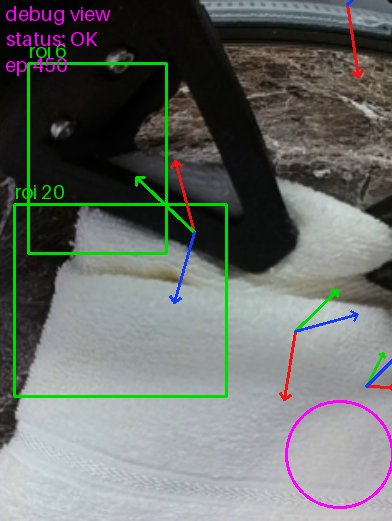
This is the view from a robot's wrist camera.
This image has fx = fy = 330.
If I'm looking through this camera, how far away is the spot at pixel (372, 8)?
251 mm
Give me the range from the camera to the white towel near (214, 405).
85 mm
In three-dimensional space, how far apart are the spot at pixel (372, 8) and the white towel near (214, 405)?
407 mm
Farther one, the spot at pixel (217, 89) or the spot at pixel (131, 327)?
the spot at pixel (131, 327)
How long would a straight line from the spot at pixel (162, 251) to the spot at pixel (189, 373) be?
35 mm
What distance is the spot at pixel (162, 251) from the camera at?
92 mm
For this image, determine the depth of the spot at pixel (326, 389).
84 mm
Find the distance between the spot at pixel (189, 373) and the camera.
88 mm
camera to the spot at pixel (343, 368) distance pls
86 mm
